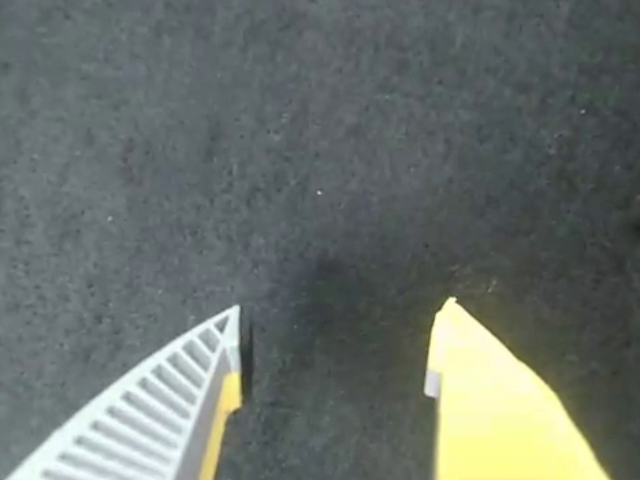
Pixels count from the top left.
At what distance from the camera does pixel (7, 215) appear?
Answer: 14 cm.
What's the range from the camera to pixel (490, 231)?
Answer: 15 cm.
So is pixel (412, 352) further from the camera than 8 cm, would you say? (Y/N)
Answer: Y.
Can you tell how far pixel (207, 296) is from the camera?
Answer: 14 cm.
